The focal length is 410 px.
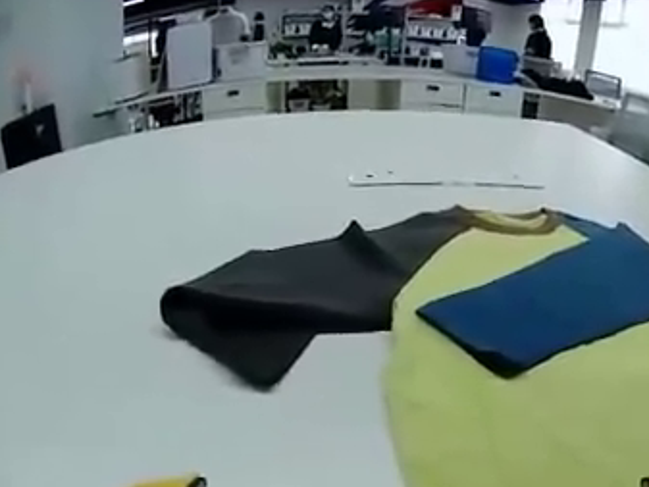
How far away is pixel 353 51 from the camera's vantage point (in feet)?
19.000

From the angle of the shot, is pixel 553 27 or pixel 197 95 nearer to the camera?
pixel 197 95

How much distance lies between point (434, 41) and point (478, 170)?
5817 mm

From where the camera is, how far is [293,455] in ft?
0.639

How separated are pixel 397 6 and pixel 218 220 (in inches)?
253.97

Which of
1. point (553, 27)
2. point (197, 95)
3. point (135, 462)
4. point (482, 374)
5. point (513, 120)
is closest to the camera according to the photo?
point (135, 462)

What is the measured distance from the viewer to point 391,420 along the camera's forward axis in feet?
0.691

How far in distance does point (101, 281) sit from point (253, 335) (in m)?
0.206

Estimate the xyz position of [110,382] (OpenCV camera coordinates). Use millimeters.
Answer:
(-158, 88, 250)

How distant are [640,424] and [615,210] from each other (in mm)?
413

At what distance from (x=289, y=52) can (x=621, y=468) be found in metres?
5.651

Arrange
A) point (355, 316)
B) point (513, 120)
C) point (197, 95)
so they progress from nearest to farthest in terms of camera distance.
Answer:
point (355, 316) → point (513, 120) → point (197, 95)

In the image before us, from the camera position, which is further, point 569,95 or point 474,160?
point 569,95

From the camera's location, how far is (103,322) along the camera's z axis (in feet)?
1.020

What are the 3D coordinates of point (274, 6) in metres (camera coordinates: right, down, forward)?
(-1.064, -4.021, 6.063)

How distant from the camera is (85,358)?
0.891ft

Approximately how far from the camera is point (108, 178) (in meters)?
0.702

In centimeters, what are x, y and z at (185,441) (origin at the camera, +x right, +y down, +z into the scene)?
(-8.6, 10.8, 20.6)

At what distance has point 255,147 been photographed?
754 millimetres

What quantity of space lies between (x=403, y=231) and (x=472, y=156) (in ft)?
1.147

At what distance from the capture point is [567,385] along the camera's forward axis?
0.706 ft

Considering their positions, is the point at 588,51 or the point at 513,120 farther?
the point at 588,51

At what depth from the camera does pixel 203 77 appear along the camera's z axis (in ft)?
7.314
